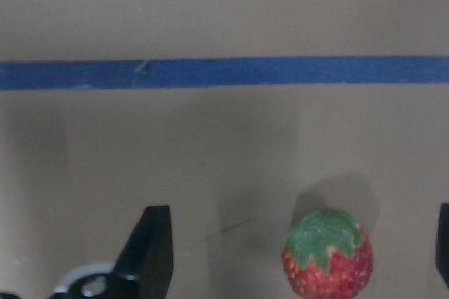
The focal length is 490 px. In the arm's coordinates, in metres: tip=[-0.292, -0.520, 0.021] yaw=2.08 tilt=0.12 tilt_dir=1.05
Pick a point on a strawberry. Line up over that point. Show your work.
Strawberry: pixel (328, 257)
Spot straight below the gripper: (300, 209)
Error right in the picture ≈ 0.008 m
Error up in the picture ≈ -0.010 m
Picture right, in the arm's axes = (cos(yaw), sin(yaw)) = (cos(2.08), sin(2.08)) = (-0.487, 0.873)
Picture up, in the arm's axes = (-sin(yaw), cos(yaw)) = (-0.873, -0.487)
Move = error right * picture right + error up * picture up = 0.008 * (-0.487, 0.873) + (-0.010) * (-0.873, -0.487) = (0.005, 0.012) m
Goal = tip + move = (-0.292, -0.520) + (0.005, 0.012) = (-0.287, -0.508) m
Length of the move = sqrt(0.005^2 + 0.012^2) = 0.013 m
Lined up already (within 0.02 m)? 0.013 < 0.02, so yes
